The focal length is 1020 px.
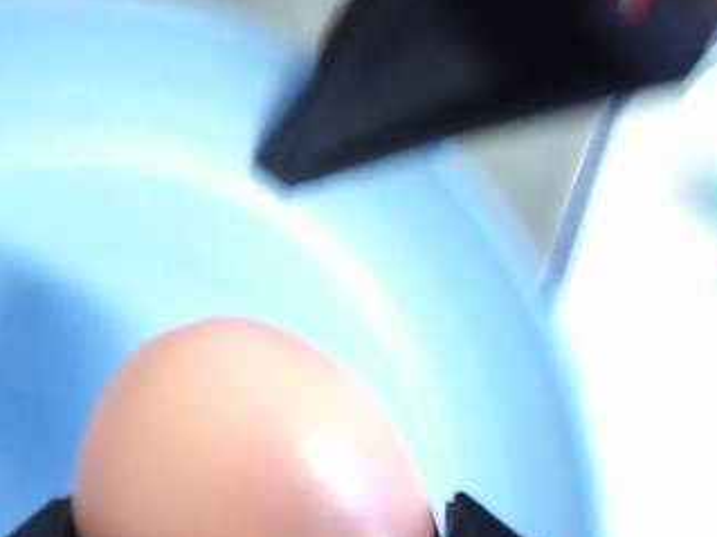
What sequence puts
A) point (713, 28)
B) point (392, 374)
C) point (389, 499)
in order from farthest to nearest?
point (392, 374), point (713, 28), point (389, 499)

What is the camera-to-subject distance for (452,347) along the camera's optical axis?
0.853 feet

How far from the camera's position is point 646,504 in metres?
0.334

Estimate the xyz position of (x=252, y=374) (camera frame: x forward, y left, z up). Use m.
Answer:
(0.124, 0.013, -0.013)

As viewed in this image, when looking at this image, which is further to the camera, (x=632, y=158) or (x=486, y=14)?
(x=632, y=158)

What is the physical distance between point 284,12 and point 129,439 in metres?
0.259

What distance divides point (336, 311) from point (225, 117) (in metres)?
0.054

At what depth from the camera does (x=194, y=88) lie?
0.226 meters

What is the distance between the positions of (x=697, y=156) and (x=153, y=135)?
24.8 cm

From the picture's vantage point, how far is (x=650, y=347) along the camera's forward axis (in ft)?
1.189

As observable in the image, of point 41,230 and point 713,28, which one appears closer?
point 713,28

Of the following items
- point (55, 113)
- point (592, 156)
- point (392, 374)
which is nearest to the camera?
point (55, 113)

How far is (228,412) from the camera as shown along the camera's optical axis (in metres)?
0.119

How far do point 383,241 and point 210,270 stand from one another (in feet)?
0.147

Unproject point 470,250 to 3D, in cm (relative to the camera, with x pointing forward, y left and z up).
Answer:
(26.3, -2.8, 0.5)

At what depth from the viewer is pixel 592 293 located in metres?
0.360

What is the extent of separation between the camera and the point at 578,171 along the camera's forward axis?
381mm

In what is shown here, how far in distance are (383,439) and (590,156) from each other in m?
0.281

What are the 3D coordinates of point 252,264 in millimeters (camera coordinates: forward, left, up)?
(242, 25, 1)

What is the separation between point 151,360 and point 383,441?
0.031 meters

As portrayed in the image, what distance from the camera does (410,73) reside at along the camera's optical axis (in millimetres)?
212

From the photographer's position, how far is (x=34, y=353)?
0.217 metres
